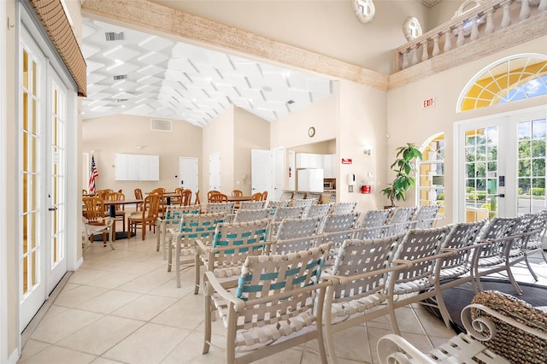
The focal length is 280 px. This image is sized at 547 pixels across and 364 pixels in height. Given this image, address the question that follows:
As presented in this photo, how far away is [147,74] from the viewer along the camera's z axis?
8.03 m

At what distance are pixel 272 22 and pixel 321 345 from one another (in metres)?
6.13

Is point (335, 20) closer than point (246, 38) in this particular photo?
No

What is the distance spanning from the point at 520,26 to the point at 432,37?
6.00ft

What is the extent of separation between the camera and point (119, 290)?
3021 millimetres

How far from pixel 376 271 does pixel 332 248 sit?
129cm

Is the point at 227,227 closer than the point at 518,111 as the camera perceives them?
Yes

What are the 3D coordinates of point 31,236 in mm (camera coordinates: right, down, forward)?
(-2122, 475, 2438)

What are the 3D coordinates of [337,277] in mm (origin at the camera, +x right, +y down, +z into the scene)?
(353, 528, 1543)

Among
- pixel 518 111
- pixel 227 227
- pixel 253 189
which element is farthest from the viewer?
pixel 253 189

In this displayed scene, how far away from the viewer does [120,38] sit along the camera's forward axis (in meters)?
5.82

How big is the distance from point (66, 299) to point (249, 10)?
5.70 metres

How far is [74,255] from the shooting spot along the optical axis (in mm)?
3650

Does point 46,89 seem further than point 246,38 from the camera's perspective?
No

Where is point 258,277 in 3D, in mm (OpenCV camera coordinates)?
(-71, 455, 1329)

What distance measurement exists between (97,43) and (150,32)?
200 centimetres

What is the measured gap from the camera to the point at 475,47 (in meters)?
5.52

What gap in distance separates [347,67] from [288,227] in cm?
567

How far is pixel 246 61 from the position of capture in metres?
7.02

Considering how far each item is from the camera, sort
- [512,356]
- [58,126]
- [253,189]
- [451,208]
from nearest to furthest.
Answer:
1. [512,356]
2. [58,126]
3. [451,208]
4. [253,189]

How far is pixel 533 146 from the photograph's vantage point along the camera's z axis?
480cm

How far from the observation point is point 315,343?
2025mm

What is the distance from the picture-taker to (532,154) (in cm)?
481
